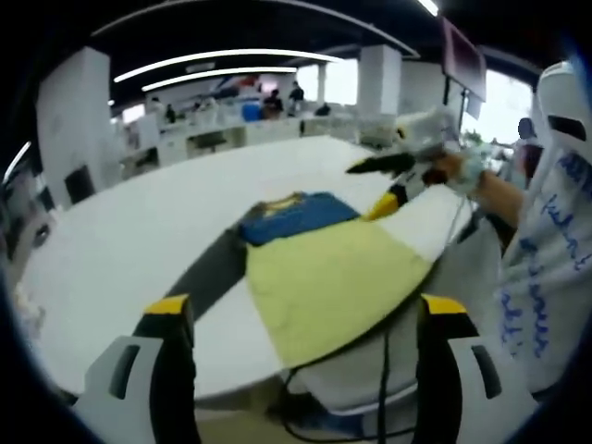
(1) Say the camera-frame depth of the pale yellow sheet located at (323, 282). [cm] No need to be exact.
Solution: 35 centimetres
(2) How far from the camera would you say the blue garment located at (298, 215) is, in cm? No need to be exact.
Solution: 53 centimetres
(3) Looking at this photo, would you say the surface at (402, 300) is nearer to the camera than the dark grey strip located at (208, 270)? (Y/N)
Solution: Y
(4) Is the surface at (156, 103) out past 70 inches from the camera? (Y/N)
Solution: Y
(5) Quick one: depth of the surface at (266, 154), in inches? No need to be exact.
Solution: 40 inches
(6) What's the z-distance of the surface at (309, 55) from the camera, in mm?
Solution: 4322 millimetres
